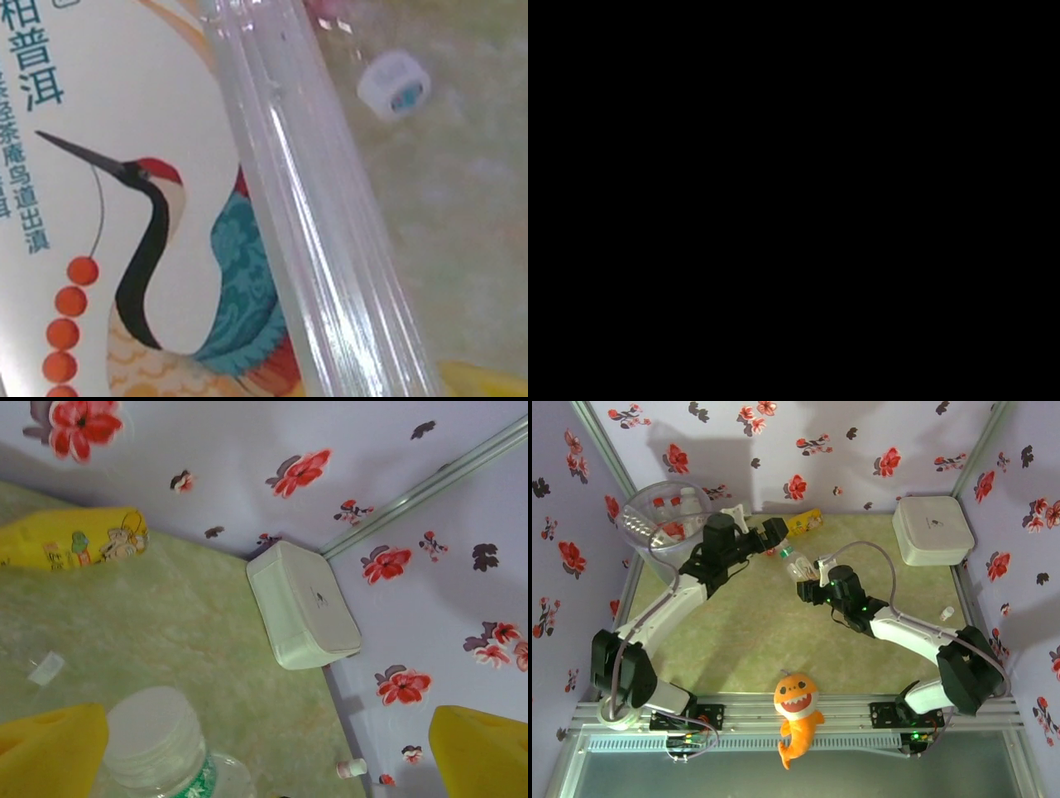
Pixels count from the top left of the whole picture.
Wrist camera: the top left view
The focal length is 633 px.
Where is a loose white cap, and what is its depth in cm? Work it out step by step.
Position in the image: (394, 81)
Opposite edges: (369, 106), (419, 64)
Apparent size = sqrt((419 - 369)^2 + (106 - 64)^2) = 65 px
True size: about 2.9 cm
Distance from the camera = focal length * true size / apparent size = 633 * 2.9 / 65 = 28.2 cm
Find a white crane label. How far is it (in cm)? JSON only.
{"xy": [135, 244], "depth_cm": 7.0}
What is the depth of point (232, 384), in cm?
6.8
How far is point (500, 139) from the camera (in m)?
0.295
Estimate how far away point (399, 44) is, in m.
0.346
